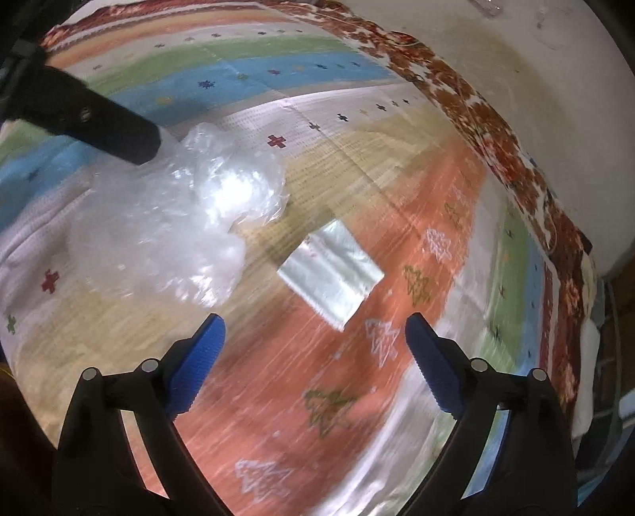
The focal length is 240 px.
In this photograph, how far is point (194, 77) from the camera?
0.229 meters

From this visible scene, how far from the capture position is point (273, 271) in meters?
0.167

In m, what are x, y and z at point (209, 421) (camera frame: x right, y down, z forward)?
(-0.063, 0.102, 0.109)

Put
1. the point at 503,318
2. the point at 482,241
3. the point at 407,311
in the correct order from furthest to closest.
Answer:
the point at 482,241 → the point at 503,318 → the point at 407,311

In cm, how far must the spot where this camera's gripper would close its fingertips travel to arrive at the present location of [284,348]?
3.8

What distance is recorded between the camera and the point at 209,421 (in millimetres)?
109

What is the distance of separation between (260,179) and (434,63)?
0.939 meters

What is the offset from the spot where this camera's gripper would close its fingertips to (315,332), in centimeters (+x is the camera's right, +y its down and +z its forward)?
(-0.1, 1.9, 3.1)

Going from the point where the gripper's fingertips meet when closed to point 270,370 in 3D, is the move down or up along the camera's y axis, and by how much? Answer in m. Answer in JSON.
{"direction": "down", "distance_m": 0.038}

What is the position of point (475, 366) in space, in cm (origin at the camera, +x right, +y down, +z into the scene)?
(5.6, 4.0, 6.4)

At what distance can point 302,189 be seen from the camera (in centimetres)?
20.7

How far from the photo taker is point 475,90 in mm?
601

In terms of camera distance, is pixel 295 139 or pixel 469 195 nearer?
pixel 295 139

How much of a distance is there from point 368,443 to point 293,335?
0.103 meters

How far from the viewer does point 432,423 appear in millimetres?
160

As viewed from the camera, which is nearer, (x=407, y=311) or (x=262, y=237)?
(x=262, y=237)

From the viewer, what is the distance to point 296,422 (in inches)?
5.07

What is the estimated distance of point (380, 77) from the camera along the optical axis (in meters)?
0.430

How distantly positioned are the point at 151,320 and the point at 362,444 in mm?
168

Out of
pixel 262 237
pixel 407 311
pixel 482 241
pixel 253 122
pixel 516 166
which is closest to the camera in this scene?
pixel 262 237

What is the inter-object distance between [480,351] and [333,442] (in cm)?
19.6

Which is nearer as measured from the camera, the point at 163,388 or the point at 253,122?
the point at 163,388

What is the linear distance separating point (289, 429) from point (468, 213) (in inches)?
14.05

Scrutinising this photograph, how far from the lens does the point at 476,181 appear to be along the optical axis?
0.387 m

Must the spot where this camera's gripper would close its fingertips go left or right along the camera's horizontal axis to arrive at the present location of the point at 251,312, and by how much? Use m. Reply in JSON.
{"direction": "left", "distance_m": 0.042}

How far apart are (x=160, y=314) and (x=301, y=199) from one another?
14.0 cm

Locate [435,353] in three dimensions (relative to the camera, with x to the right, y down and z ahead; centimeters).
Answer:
(4.7, 3.9, 8.0)
